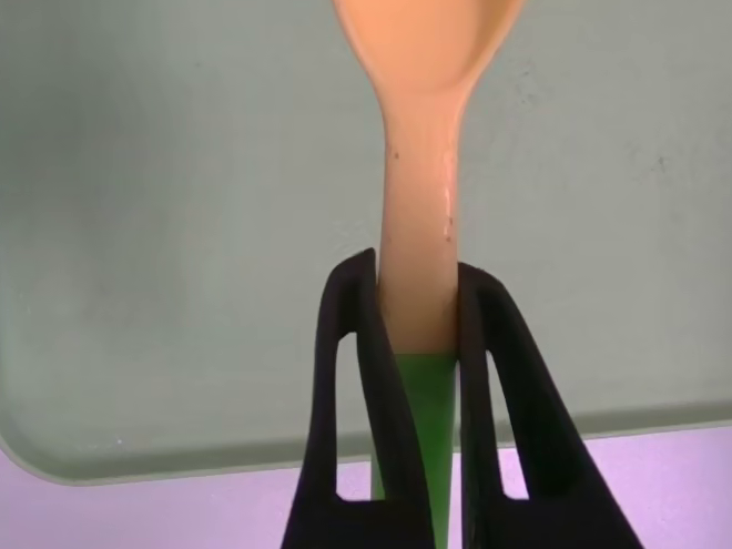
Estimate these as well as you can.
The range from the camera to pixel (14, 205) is 10.2 in.
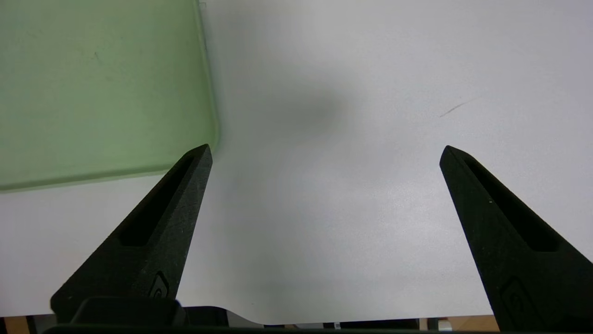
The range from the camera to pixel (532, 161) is 9.7 in.
